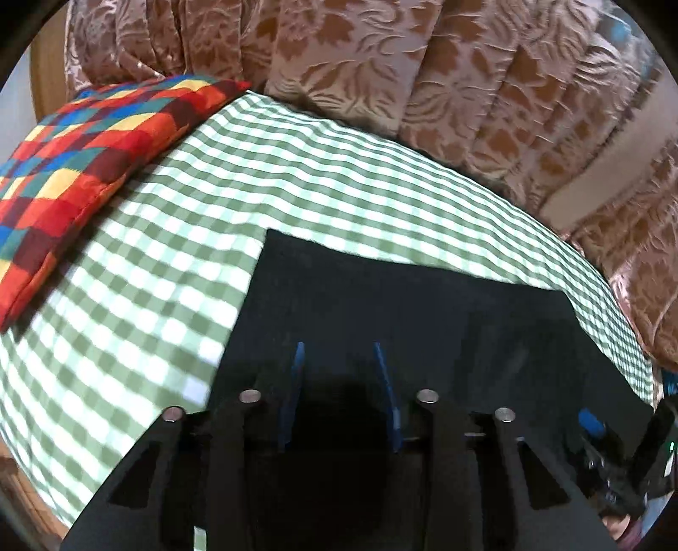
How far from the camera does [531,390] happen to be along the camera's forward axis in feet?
0.540

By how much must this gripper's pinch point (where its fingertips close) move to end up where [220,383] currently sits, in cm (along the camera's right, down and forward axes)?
(-7.3, 2.7, 1.0)

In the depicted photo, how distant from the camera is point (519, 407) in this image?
0.514 feet

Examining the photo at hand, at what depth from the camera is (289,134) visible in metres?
0.295

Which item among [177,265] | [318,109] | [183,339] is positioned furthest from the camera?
[318,109]

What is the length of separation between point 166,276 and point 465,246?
28.7 cm

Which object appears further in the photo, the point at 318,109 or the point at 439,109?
the point at 318,109

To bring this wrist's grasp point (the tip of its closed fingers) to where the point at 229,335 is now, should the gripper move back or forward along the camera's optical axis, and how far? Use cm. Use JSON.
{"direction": "forward", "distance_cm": 2.9}

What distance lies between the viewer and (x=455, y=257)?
0.243 meters

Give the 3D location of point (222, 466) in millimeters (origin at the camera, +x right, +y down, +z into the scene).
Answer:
(-29, 45, 48)

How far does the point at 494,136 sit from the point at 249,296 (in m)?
0.379

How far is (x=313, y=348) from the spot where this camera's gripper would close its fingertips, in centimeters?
3.8

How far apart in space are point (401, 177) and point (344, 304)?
0.655ft

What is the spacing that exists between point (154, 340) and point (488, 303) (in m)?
0.253

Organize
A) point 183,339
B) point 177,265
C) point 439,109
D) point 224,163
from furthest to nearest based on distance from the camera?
point 439,109
point 224,163
point 177,265
point 183,339

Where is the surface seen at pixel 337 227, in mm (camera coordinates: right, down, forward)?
(-2, -50, 229)

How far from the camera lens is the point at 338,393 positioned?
0.149 meters

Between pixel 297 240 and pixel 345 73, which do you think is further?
pixel 345 73

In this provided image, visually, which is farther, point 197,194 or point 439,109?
point 439,109

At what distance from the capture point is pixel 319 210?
240 mm

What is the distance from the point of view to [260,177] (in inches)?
9.78

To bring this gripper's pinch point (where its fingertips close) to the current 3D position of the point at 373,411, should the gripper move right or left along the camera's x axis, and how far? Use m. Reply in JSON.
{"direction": "right", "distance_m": 0.021}

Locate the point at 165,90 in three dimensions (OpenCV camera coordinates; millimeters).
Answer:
(-224, -249, 210)

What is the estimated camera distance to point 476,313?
0.190 metres

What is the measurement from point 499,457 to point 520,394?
161mm

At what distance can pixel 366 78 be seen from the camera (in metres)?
0.266

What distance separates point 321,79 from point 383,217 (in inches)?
9.04
